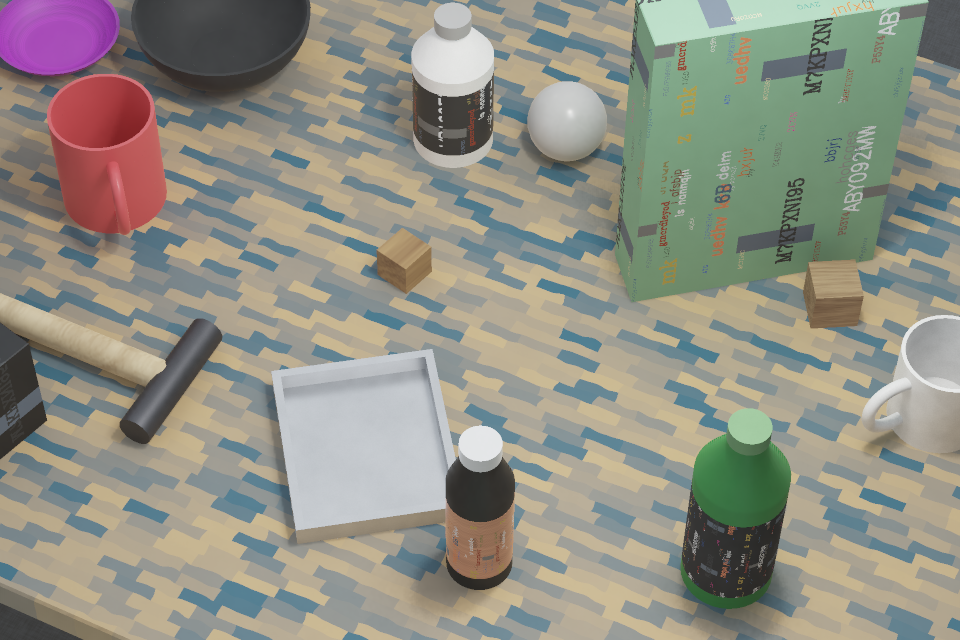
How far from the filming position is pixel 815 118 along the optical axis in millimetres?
1706

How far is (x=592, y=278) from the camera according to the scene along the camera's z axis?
1846 mm

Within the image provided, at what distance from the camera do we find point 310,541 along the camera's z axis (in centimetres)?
168.4

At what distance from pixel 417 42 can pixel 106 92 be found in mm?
257

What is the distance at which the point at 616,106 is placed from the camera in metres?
1.97

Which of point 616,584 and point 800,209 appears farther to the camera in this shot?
point 800,209

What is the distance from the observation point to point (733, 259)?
1.82 m

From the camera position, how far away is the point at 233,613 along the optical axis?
5.401 ft

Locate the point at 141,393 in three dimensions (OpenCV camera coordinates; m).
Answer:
(-0.259, 0.056, 1.743)

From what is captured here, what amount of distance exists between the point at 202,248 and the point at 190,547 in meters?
0.29

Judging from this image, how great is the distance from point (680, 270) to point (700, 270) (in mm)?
17

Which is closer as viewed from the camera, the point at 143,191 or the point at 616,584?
the point at 616,584

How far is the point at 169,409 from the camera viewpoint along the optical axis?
1743mm

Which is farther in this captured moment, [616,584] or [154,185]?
[154,185]

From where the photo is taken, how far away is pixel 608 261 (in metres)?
1.86

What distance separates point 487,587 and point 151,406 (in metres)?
0.29

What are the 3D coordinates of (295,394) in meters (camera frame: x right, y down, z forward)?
(-0.143, 0.058, 1.766)
